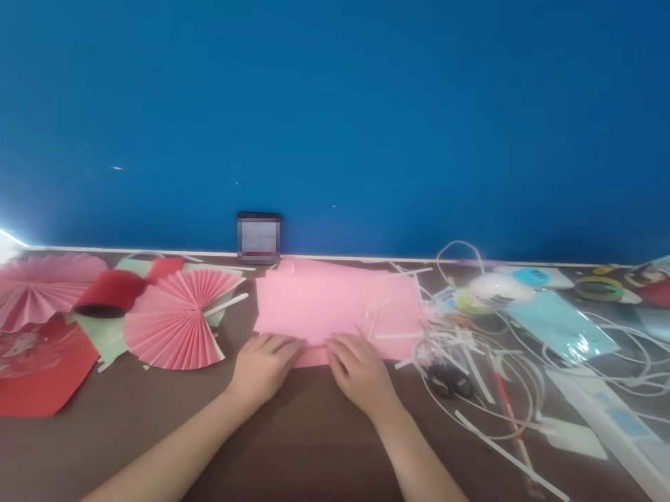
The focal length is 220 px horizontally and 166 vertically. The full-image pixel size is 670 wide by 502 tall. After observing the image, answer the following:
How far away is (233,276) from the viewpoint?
401 millimetres

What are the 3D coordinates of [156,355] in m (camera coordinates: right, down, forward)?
(-0.249, 0.196, 0.267)

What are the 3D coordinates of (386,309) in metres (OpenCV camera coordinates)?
(0.091, 0.147, 0.450)

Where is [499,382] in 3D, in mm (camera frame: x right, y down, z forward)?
(248, 272, 411)

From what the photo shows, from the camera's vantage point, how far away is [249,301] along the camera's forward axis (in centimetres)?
39.7

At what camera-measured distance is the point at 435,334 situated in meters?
0.439

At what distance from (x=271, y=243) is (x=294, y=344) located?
9.44 inches

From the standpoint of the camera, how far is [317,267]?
49.1cm

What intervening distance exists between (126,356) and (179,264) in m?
0.211

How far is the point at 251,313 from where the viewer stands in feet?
1.254

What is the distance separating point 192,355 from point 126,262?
11.23 inches

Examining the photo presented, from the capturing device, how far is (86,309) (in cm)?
25.8

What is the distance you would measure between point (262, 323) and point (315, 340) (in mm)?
96

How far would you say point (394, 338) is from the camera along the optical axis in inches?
16.26

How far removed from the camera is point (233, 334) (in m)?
0.340

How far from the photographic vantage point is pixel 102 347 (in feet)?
0.869

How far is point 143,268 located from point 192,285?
0.129 m

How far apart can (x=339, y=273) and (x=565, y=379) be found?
412mm
